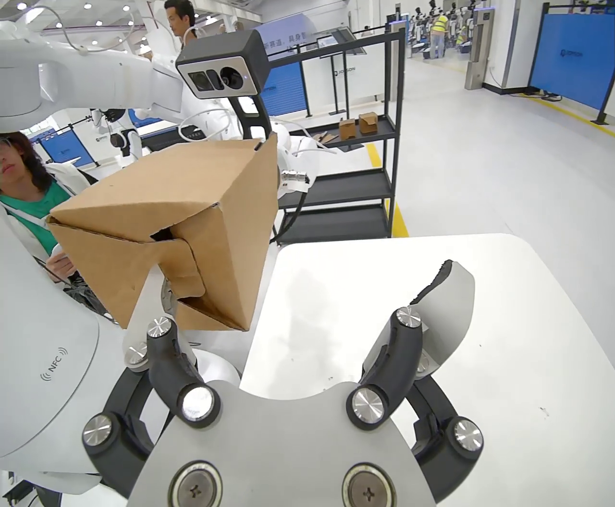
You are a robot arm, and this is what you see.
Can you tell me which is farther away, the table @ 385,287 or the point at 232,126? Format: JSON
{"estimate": "table @ 385,287"}

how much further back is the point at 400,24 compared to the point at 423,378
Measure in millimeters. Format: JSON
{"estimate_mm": 2663}

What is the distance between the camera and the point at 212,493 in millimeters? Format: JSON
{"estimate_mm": 46}

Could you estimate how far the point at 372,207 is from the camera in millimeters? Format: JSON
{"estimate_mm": 1474}

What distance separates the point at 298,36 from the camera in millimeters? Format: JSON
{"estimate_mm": 3598}

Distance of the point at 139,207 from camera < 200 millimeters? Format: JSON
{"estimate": true}

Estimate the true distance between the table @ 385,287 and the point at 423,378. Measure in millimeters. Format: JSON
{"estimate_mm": 434}

